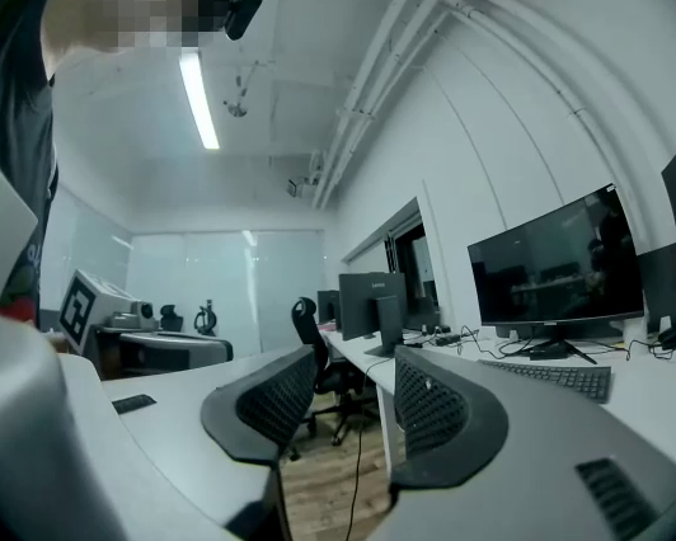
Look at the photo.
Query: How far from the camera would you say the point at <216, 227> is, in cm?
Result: It's about 303.0 centimeters away.
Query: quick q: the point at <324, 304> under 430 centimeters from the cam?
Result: yes
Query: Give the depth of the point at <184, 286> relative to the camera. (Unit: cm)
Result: Approximately 276.8 centimeters.
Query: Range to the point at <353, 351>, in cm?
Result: Estimated at 112.0 centimeters.
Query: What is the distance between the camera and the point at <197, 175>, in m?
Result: Maybe 2.985 meters.
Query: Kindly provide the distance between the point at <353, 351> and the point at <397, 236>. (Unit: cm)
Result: Roughly 136.4 centimeters.
